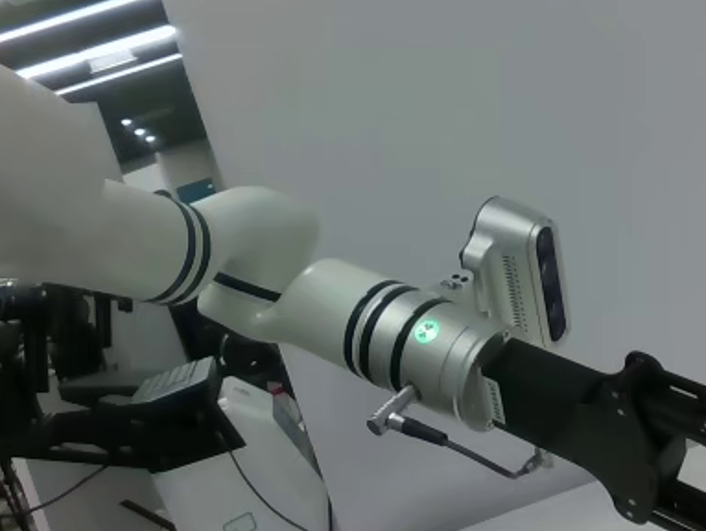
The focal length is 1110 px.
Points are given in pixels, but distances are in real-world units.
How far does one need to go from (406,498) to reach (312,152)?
0.916 feet

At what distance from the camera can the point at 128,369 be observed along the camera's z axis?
6.716ft

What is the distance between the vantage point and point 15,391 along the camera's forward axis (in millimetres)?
1609

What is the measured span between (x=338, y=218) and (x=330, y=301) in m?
0.233

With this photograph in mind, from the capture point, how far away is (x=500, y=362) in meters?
0.568

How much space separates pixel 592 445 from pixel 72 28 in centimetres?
513.6

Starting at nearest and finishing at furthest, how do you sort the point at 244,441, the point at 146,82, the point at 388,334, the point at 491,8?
the point at 388,334 → the point at 491,8 → the point at 244,441 → the point at 146,82

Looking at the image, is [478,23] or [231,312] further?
[478,23]

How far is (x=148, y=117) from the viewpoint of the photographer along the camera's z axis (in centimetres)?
536.4

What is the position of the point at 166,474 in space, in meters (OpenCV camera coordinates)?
(-0.278, 0.314, 1.691)

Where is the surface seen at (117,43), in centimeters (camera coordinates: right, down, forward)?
(-111.3, -105.1, 534.1)

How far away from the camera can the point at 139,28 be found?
5336mm

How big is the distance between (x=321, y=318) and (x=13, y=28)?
16.653 ft

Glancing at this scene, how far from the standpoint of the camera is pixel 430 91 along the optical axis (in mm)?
848

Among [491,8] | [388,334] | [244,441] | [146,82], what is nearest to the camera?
[388,334]

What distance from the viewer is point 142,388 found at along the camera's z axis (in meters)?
1.845

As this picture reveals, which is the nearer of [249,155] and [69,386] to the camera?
[249,155]

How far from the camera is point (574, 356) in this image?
2.877 ft

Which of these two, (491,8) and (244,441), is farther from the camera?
(244,441)

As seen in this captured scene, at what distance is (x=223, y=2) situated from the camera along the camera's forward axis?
834mm

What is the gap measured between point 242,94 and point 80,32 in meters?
4.746

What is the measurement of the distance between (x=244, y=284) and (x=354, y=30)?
0.870ft

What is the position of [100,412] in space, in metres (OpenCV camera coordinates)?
(-0.375, 0.218, 1.682)
